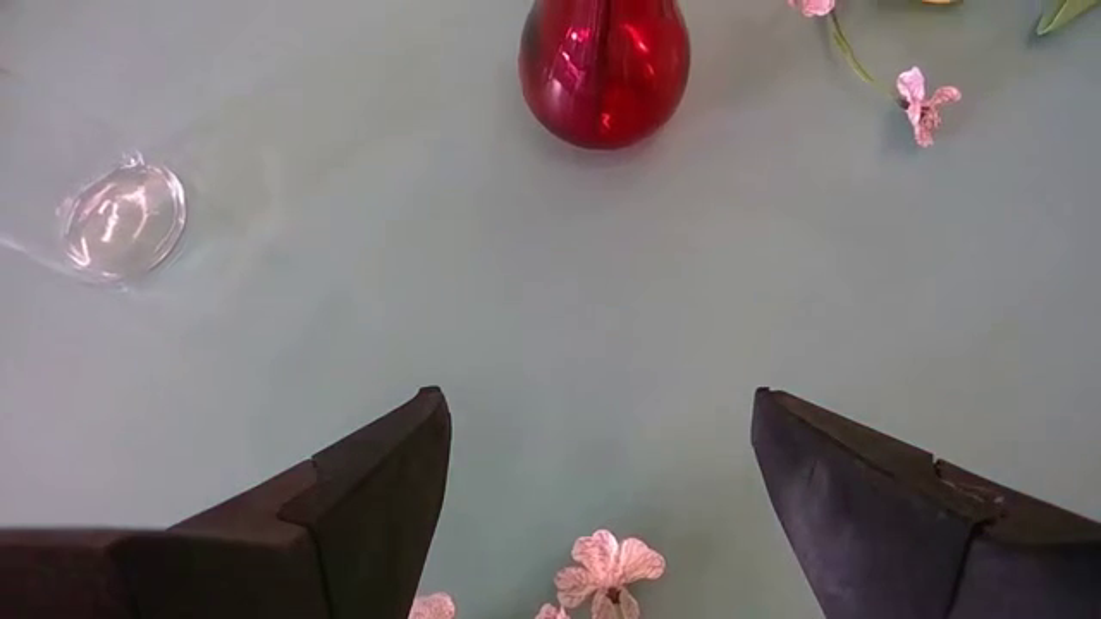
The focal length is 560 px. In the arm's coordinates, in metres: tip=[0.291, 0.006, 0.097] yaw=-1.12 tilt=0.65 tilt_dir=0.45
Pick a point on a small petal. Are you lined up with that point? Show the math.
Small petal: at (640, 559)
Where the gripper would land if lowered straight down: (583, 449)
Gap right in the picture: about 0.019 m
Gap up in the picture: about -0.038 m
Picture right, in the arm's axes = (cos(yaw), sin(yaw)) = (cos(-1.12), sin(-1.12)) = (0.436, -0.900)
Picture up, in the arm's axes = (-sin(yaw), cos(yaw)) = (0.900, 0.436)
Move = gap right * picture right + gap up * picture up = 0.019 * (0.436, -0.900) + (-0.038) * (0.900, 0.436) = (-0.026, -0.034) m
Target = tip + move = (0.291, 0.006) + (-0.026, -0.034) = (0.265, -0.028) m
Distance to move = sqrt((-0.026)^2 + (-0.034)^2) = 0.043 m
Lined up (within 0.02 m)? 0.043 >= 0.02, so no
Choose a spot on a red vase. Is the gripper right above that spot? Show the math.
Red vase: at (602, 45)
Where the gripper would land if lowered straight down: (583, 449)
Gap right in the picture: about 0.008 m
Gap up in the picture: about 0.137 m
Picture right, in the arm's axes = (cos(yaw), sin(yaw)) = (cos(-1.12), sin(-1.12)) = (0.436, -0.900)
Picture up, in the arm's axes = (-sin(yaw), cos(yaw)) = (0.900, 0.436)
Move = gap right * picture right + gap up * picture up = 0.008 * (0.436, -0.900) + 0.137 * (0.900, 0.436) = (0.127, 0.053) m
Target = tip + move = (0.291, 0.006) + (0.127, 0.053) = (0.418, 0.059) m
Distance to move = sqrt(0.127^2 + 0.053^2) = 0.138 m
Lined up (within 0.02 m)? 0.138 >= 0.02, so no
